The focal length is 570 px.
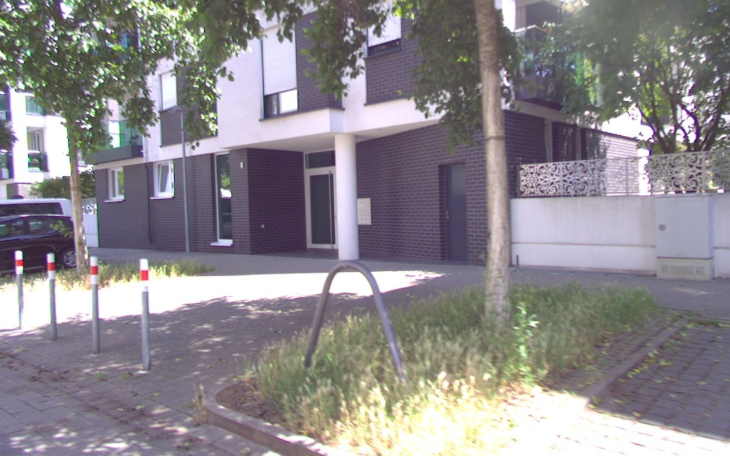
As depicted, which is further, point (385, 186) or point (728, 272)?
point (385, 186)

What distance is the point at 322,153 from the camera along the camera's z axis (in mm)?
18722

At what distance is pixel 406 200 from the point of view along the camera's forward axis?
13.7 m

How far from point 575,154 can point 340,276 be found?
642 centimetres

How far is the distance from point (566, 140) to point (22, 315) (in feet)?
36.8

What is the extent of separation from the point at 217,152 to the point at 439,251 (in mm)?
8200

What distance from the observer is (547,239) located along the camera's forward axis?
10500 millimetres

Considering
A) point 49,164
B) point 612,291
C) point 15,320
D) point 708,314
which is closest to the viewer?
point 708,314

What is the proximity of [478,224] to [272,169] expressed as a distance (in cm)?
768

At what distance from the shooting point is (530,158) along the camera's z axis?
456 inches

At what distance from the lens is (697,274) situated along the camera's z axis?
8600 millimetres

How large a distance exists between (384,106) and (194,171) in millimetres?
7936

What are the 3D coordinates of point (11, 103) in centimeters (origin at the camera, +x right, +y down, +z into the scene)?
(-1786, -611, 2891)

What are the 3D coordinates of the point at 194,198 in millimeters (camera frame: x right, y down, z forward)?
(-5400, -926, 18106)

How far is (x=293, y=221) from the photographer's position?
17578mm

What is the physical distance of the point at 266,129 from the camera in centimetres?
1471

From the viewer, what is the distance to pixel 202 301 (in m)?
8.84

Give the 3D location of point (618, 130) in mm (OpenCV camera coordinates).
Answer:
(7122, -2655, 15709)

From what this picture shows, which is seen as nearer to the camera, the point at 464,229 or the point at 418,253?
the point at 464,229

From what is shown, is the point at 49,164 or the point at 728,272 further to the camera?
the point at 49,164

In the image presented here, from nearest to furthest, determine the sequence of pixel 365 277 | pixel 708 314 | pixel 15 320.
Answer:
pixel 708 314, pixel 15 320, pixel 365 277

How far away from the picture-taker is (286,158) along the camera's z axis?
1740 centimetres

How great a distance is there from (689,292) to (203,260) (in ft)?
38.7
